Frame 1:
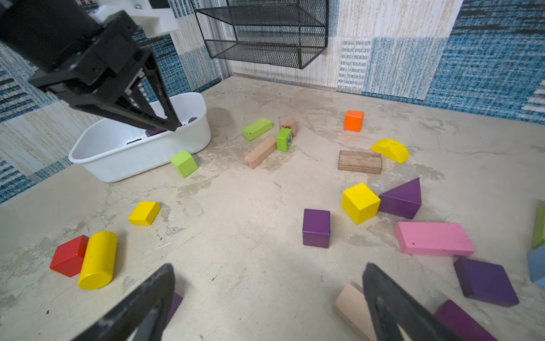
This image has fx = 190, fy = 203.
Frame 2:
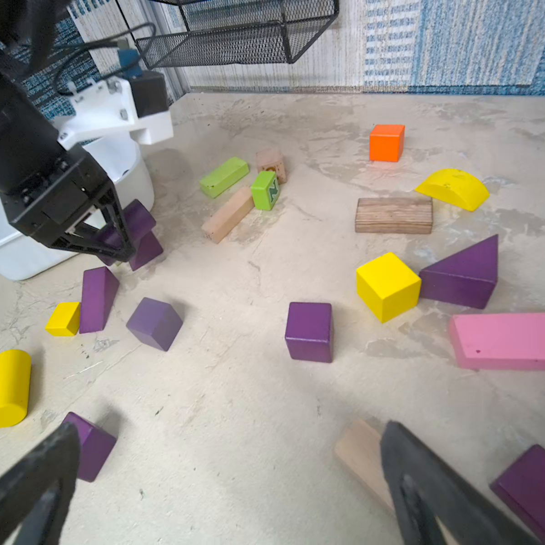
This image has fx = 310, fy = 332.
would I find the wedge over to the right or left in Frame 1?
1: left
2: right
2
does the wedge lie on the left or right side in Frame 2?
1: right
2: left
1
